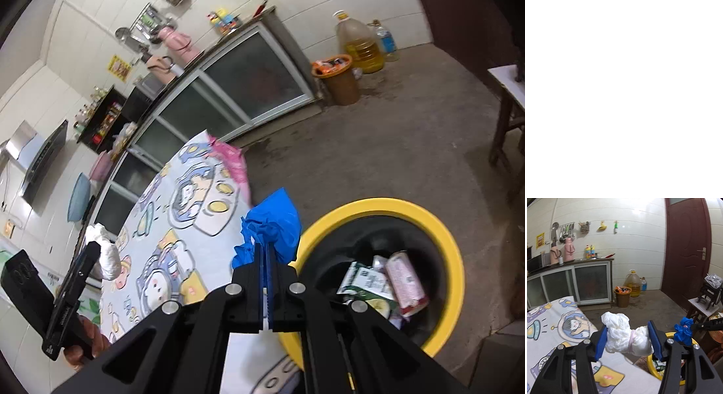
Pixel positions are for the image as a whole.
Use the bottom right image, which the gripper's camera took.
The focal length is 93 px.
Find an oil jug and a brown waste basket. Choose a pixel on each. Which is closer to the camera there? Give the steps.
Oil jug: at (633, 284), depth: about 170.4 cm
Brown waste basket: at (622, 297), depth: about 136.8 cm
Comparison: 136.8 < 170.4
Closer: brown waste basket
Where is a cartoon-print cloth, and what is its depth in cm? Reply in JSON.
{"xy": [553, 326], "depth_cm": 33.1}
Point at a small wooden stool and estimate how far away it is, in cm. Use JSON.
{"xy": [702, 306], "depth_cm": 73.3}
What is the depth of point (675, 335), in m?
0.23
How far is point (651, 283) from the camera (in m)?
2.04
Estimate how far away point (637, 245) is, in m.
1.56
